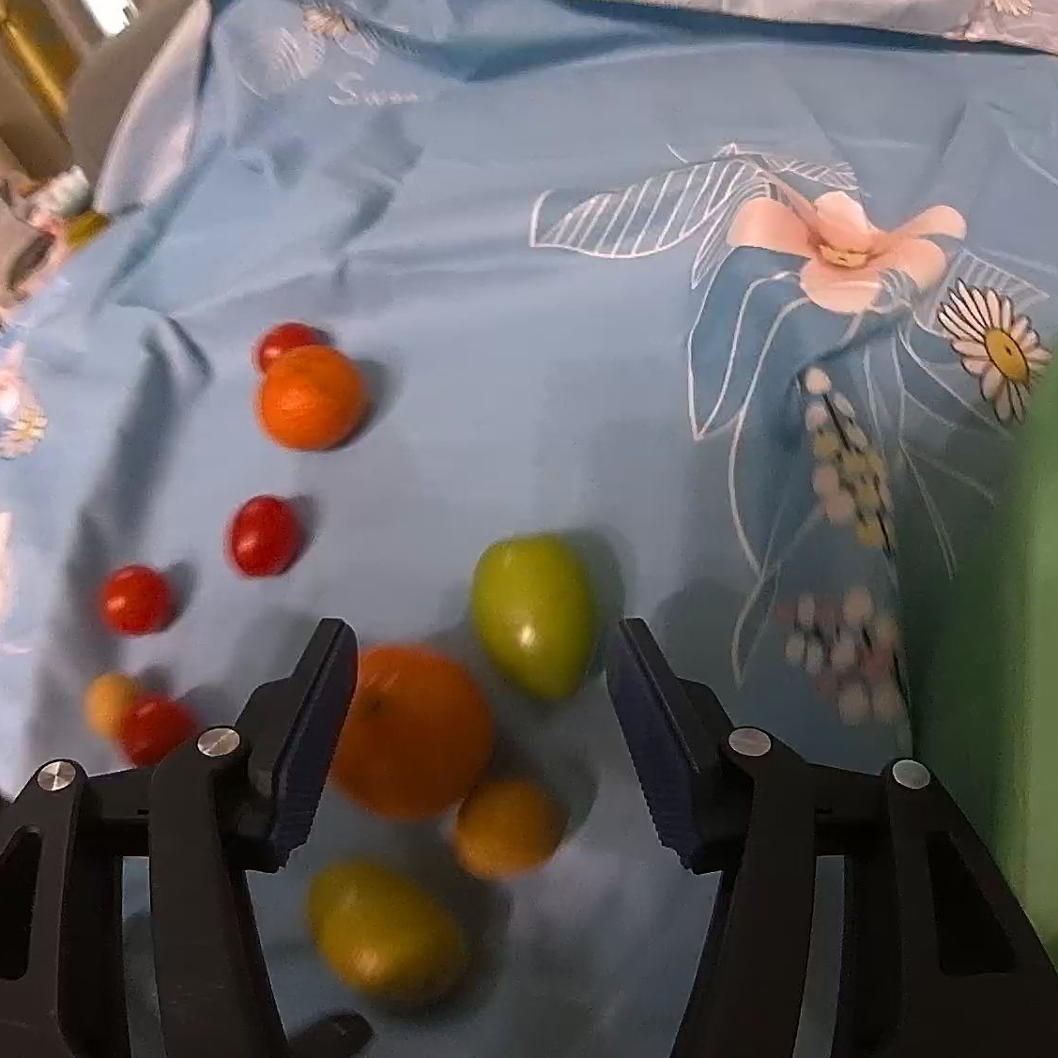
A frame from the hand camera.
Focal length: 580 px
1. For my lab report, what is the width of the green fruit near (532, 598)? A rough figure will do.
3 centimetres
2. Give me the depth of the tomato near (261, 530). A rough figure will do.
19 centimetres
